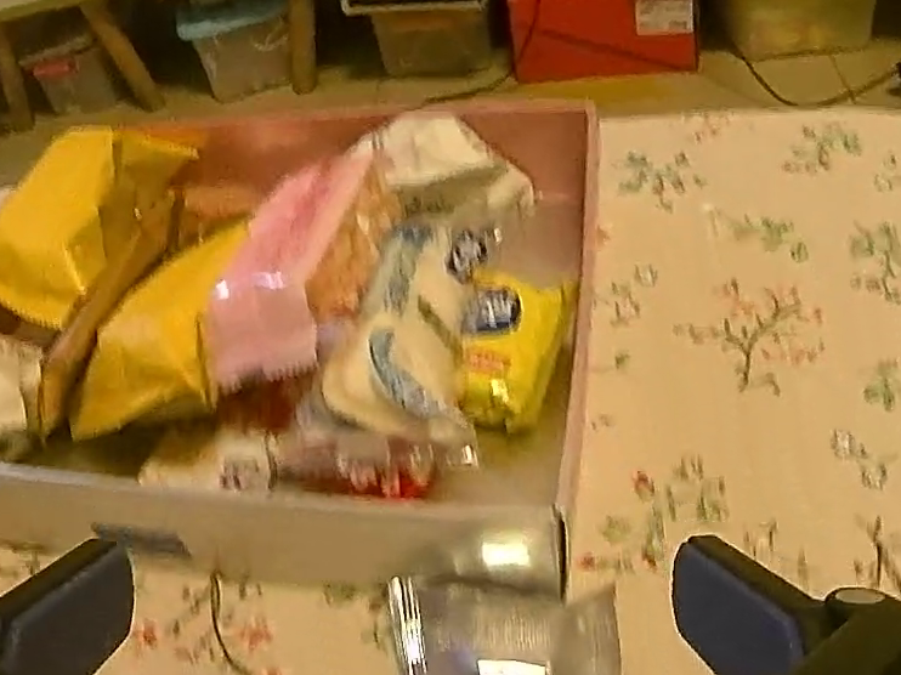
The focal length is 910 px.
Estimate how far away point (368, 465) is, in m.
0.24
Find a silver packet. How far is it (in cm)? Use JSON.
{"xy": [508, 648], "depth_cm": 22.8}
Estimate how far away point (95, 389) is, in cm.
27.7
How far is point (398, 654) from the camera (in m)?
0.23
